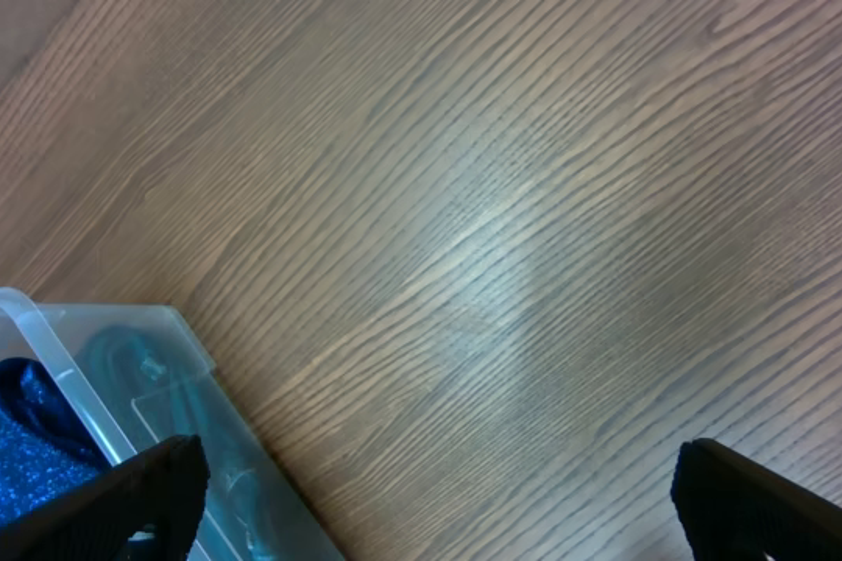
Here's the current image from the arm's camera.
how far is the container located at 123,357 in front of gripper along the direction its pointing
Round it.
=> The forward distance from the fingertips along the gripper's pointing direction to the container located at 123,357 is 22 cm.
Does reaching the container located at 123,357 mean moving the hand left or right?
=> The lateral correction needed for the container located at 123,357 is to the left.
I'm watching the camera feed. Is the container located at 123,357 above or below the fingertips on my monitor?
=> The container located at 123,357 appears above the fingertips in the frame.
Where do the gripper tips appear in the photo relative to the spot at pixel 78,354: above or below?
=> In the photo, the gripper tips are below the spot at pixel 78,354.
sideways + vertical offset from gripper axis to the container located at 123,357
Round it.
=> To line the gripper up with the container located at 123,357 in its own frame, it should move 22 cm to the left and 12 cm down.
